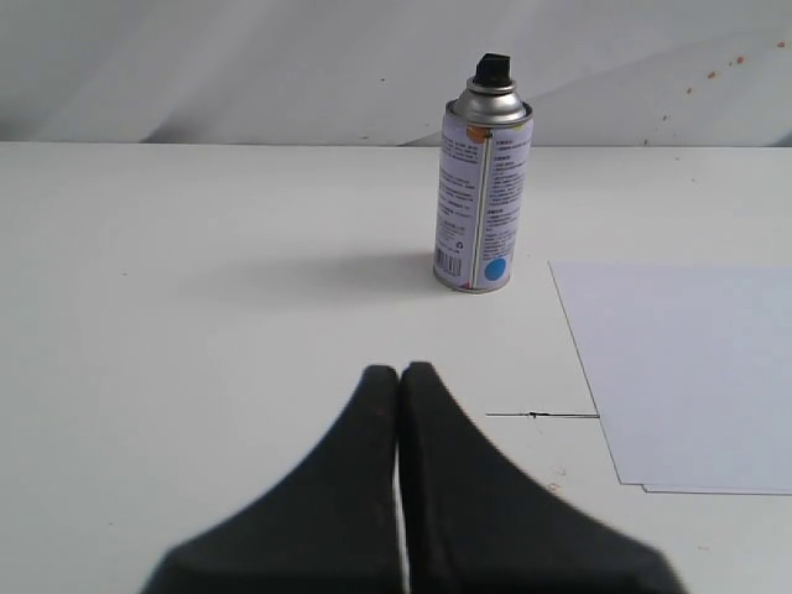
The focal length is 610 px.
Prompt: Checking: how far is the spray can from my camera right now? (Unit: centimetres) Leave out the unit.
Response: 38.5

Prompt: What is the length of the spray can at its widest or tallest, whichever is longer? (Unit: centimetres) Leave out the unit.
Response: 16.4

Prompt: In this image, is the black nozzle narrower than 0.98 centimeters?
Response: nope

Prompt: What's the actual width across the spray can? (Unit: centimetres) Leave out the unit.
Response: 5.6

Prompt: Estimate how far from the lens the paper located at x=686, y=347 is. (Unit: centimetres) Leave out the unit.
Response: 40.4

